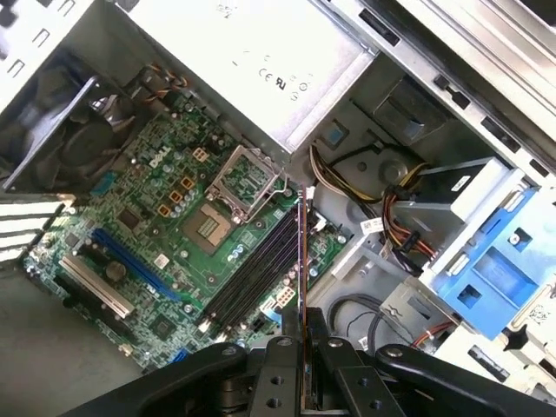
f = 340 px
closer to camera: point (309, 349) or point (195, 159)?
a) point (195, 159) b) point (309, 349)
b) point (309, 349)
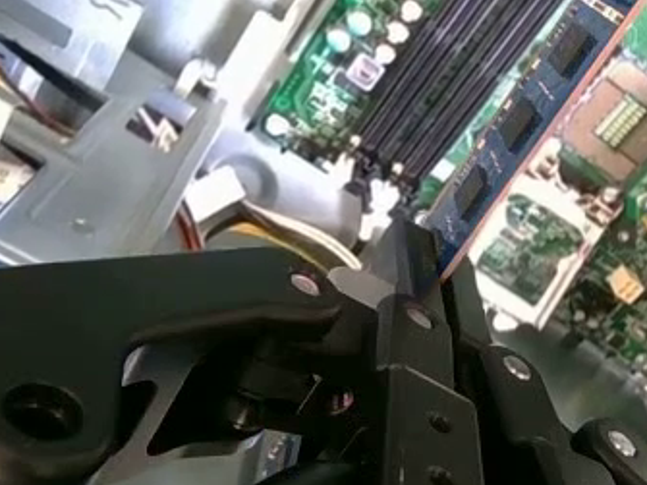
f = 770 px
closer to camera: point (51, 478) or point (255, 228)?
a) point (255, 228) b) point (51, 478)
b) point (51, 478)
